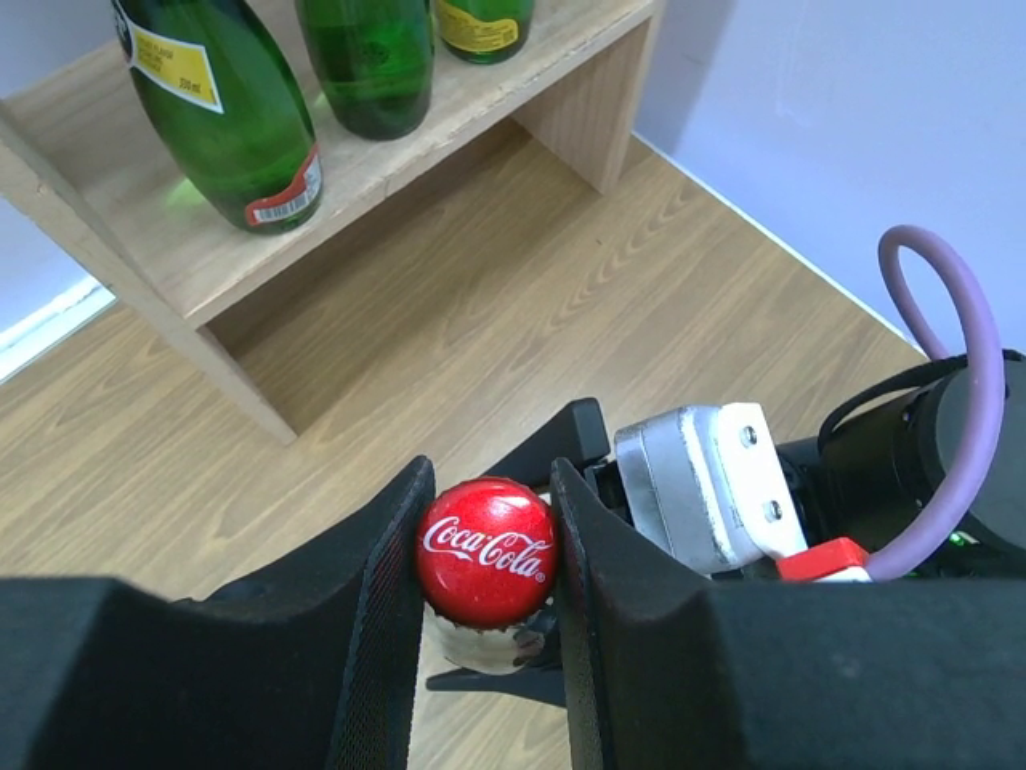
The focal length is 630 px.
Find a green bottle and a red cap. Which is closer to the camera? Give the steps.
Green bottle: at (212, 76), depth ≈ 25.0 cm
Red cap: at (486, 549), depth ≈ 10.9 cm
Comparison: 10.9 < 25.0
Closer: red cap
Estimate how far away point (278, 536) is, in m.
0.497
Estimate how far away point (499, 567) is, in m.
0.109
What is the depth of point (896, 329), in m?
0.588
